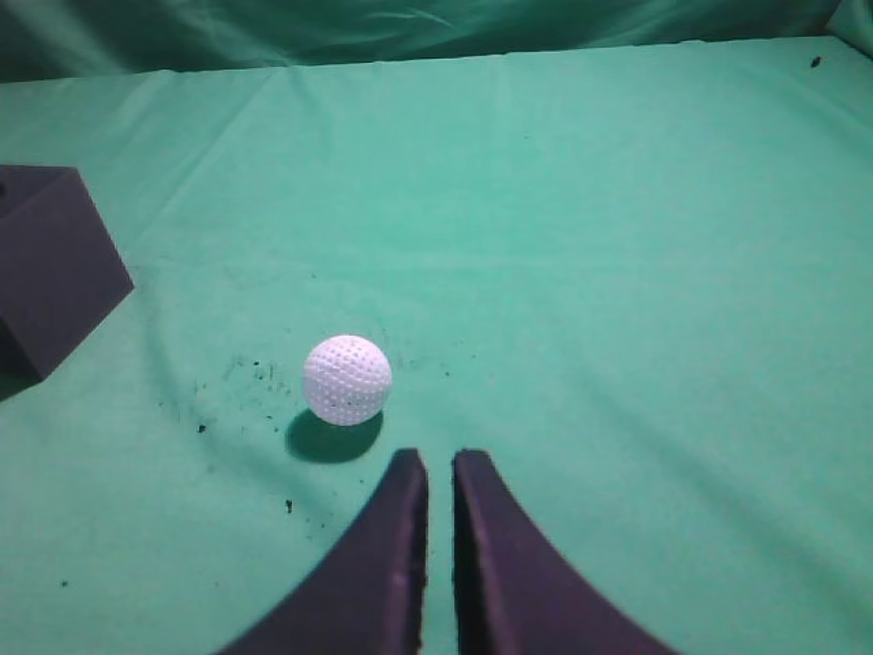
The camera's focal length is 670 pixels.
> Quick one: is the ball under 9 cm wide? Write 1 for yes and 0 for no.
1
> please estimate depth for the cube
34.0 cm
